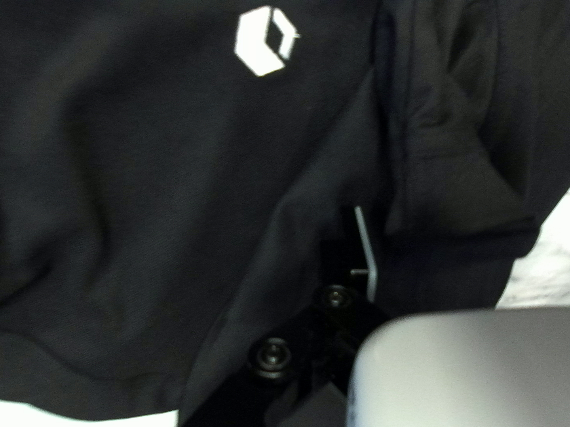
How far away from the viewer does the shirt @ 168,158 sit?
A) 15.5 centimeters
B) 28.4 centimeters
A) 15.5 centimeters
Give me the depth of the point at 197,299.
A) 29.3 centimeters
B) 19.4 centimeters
B) 19.4 centimeters
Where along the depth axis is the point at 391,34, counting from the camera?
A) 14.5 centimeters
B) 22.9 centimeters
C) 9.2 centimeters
A) 14.5 centimeters
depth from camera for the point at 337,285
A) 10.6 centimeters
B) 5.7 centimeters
A) 10.6 centimeters
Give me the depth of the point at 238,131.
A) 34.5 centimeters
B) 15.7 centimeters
B) 15.7 centimeters
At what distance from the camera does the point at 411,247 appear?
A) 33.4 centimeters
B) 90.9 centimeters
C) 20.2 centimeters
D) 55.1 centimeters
C) 20.2 centimeters
